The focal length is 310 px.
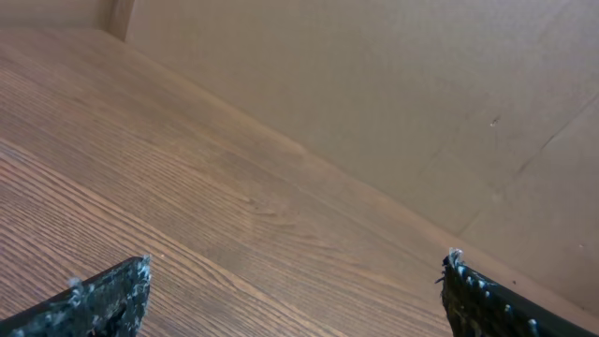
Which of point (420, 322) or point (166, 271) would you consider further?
point (420, 322)

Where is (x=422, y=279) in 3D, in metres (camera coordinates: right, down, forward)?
(0.179, 0.160, 0.441)

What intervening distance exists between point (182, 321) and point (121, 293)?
185 mm

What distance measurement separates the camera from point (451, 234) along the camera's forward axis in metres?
0.619

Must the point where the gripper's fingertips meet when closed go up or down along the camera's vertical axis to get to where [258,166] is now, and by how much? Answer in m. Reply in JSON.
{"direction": "up", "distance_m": 0.039}

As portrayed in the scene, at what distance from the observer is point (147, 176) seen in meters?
0.350

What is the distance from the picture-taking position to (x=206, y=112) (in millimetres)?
552

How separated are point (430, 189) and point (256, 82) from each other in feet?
1.340

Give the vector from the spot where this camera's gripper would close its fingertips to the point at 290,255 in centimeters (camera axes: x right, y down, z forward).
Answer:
(-1.0, 6.6, 26.1)

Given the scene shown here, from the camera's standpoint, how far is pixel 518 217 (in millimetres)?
598

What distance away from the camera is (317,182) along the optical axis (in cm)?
53.4

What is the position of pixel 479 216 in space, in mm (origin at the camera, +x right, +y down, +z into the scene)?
(366, 96, 613)

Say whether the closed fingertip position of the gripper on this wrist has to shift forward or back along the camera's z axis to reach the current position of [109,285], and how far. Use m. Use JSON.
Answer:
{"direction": "back", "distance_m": 0.019}

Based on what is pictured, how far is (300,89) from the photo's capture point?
59.1 centimetres

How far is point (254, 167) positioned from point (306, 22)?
0.281 meters

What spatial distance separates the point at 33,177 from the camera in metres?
0.279

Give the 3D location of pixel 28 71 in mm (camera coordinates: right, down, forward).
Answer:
(-364, -132, 405)

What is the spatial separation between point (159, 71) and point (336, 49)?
34.9cm

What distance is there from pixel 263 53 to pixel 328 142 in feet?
0.703

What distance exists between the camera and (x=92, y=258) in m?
0.244

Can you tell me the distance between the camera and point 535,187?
22.42 inches

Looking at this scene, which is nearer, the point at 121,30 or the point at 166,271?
the point at 166,271

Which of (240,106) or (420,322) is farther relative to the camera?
(240,106)

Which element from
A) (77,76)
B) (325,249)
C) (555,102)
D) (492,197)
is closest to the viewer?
(325,249)

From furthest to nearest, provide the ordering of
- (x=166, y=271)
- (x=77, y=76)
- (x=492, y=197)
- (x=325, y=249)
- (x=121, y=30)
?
(x=121, y=30), (x=492, y=197), (x=77, y=76), (x=325, y=249), (x=166, y=271)

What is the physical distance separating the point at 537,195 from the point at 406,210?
244 millimetres

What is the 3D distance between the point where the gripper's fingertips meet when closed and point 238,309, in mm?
203
